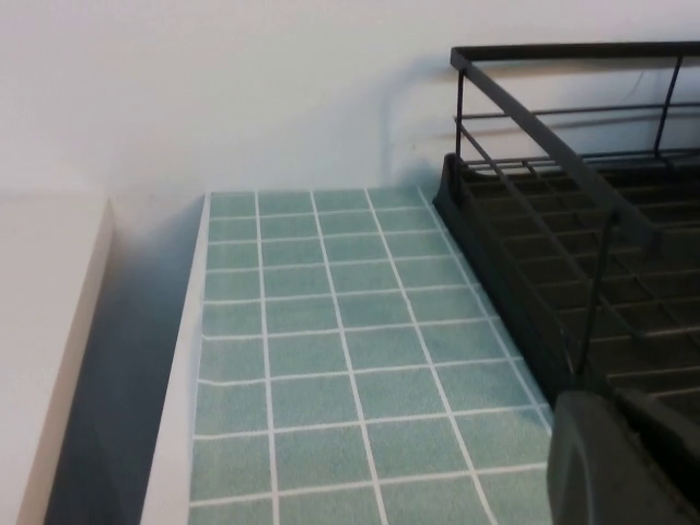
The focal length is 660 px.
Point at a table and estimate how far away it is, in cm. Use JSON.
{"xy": [328, 362], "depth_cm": 40.6}
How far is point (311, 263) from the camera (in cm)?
51.2
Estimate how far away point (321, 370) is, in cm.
40.0
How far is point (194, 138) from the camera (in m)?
0.594
